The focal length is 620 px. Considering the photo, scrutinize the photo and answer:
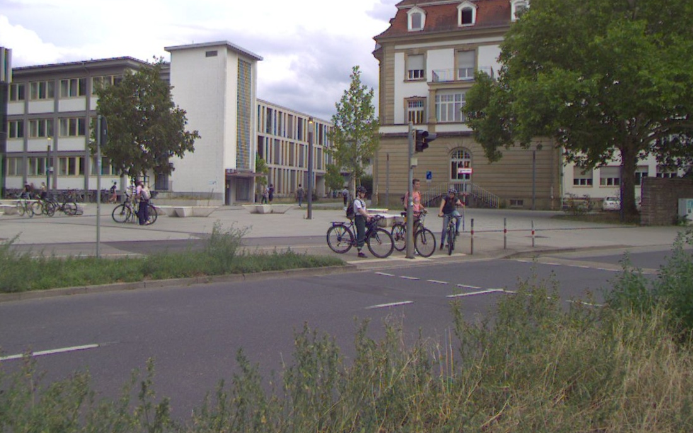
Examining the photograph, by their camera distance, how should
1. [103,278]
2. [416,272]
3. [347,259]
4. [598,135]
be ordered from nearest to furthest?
[103,278], [416,272], [347,259], [598,135]

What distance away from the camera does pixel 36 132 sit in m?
50.8

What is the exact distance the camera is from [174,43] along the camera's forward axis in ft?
165

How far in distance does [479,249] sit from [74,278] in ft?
36.3

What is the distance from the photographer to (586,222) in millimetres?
29074

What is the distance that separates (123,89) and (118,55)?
28336 millimetres

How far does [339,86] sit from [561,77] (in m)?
14.7

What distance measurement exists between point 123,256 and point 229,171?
4102 centimetres

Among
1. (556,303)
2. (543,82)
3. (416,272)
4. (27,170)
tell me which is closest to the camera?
(556,303)

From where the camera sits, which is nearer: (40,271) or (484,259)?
(40,271)

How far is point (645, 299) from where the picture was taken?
18.0 ft

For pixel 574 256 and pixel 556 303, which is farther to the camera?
pixel 574 256

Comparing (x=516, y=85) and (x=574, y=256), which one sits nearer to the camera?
(x=574, y=256)

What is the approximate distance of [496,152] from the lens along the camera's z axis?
42.3 metres

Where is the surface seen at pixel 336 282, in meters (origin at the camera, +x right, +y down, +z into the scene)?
(-0.19, 1.06, 10.67)

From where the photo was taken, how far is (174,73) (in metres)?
50.7

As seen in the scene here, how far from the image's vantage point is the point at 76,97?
162 ft

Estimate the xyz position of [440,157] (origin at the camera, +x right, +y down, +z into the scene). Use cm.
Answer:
(767, -477, 5311)

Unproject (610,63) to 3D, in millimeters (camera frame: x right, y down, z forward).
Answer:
(13629, -7754, 34065)

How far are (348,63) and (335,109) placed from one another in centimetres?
329

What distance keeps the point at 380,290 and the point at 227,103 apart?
43.9 m

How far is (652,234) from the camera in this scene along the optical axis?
2465 cm

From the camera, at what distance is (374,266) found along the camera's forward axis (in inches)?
514
